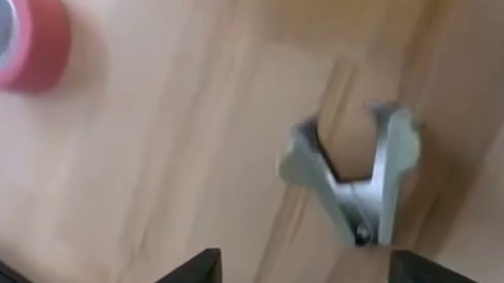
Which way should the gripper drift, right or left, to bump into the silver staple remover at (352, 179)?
right
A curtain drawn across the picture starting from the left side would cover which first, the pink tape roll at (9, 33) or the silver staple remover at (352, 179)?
the pink tape roll
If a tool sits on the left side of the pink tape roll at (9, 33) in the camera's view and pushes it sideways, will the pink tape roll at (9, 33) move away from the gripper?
no
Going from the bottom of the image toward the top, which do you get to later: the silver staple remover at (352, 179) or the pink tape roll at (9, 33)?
the pink tape roll
